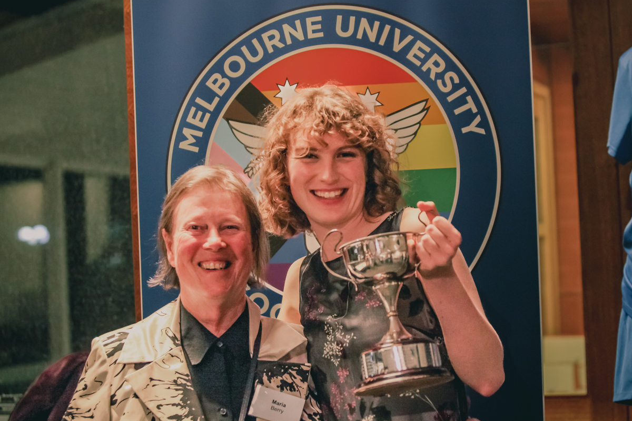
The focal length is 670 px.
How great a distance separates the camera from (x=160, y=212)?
2385 millimetres

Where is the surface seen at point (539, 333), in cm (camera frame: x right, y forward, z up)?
(73, 218, -40)

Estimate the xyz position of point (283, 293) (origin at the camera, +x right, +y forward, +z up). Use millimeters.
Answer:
(-112, 2280, -283)

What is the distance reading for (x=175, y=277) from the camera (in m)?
2.18

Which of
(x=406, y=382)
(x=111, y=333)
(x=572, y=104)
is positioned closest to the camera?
(x=406, y=382)

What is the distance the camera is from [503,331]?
2.19 meters

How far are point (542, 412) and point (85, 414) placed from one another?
1402 mm

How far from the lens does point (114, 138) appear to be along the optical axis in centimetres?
355

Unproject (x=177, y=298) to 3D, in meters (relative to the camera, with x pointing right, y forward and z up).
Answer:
(-0.44, 2.13, -0.28)

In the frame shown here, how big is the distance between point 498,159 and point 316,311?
78cm

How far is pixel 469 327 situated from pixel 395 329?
30 centimetres

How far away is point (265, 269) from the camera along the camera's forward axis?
2098mm

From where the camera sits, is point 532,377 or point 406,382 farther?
point 532,377

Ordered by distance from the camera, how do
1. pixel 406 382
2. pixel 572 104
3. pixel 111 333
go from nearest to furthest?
pixel 406 382 < pixel 111 333 < pixel 572 104

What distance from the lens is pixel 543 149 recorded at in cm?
317

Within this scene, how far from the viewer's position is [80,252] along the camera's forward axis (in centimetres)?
351

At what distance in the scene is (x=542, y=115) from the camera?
3.18 meters

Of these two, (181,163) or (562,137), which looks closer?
(181,163)

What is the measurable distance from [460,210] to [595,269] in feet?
3.76

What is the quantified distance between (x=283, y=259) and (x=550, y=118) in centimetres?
161

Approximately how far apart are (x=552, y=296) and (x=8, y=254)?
2.77 meters

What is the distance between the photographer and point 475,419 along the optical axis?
2115 mm
